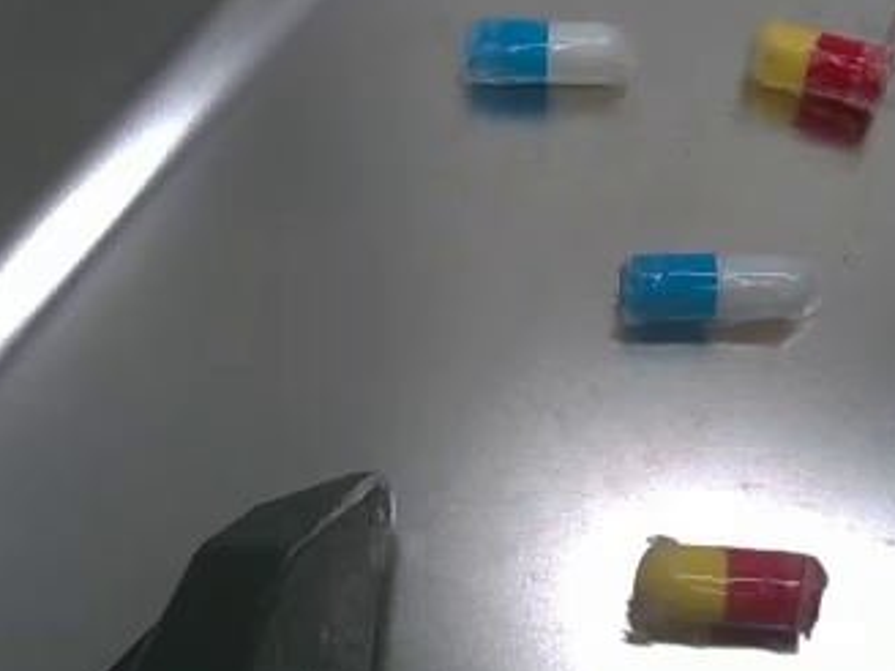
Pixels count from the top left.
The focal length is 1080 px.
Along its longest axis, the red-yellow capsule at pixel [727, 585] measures 1.8cm.
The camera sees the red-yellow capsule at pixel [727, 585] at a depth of 10.2cm.
